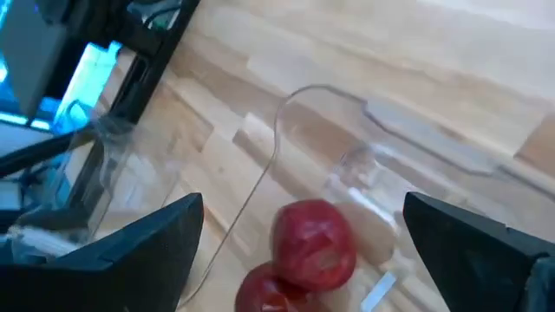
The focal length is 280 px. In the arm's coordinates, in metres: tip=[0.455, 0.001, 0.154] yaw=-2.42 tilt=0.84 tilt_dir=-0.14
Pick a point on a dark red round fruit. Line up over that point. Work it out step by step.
Dark red round fruit: at (266, 295)
Where the gripper would land: (408, 216)
Gap right in the picture ≈ -0.090 m
Gap up in the picture ≈ -0.059 m
Picture right, in the arm's axes = (cos(yaw), sin(yaw)) = (cos(-2.42), sin(-2.42)) = (-0.751, -0.661)
Picture up, in the arm's axes = (-sin(yaw), cos(yaw)) = (0.661, -0.751)
Move = gap right × picture right + gap up × picture up = -0.090 × (-0.751, -0.661) + (-0.059) × (0.661, -0.751) = (0.029, 0.104) m
New position = tip + move = (0.455, 0.001) + (0.029, 0.104) = (0.484, 0.105) m
Distance to move = √(0.029² + 0.104²) = 0.108 m
Lined up before the move (within 0.02 m)? 0.108 ≥ 0.02, so no
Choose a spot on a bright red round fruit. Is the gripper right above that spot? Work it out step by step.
Bright red round fruit: at (313, 243)
Where the gripper would land: (408, 216)
Gap right in the picture ≈ -0.043 m
Gap up in the picture ≈ -0.018 m
Picture right, in the arm's axes = (cos(yaw), sin(yaw)) = (cos(-2.42), sin(-2.42)) = (-0.751, -0.661)
Picture up, in the arm's axes = (-sin(yaw), cos(yaw)) = (0.661, -0.751)
Move = gap right × picture right + gap up × picture up = -0.043 × (-0.751, -0.661) + (-0.018) × (0.661, -0.751) = (0.020, 0.042) m
New position = tip + move = (0.455, 0.001) + (0.020, 0.042) = (0.475, 0.043) m
Distance to move = √(0.020² + 0.042²) = 0.047 m
Lined up (within 0.02 m)? 0.047 ≥ 0.02, so no
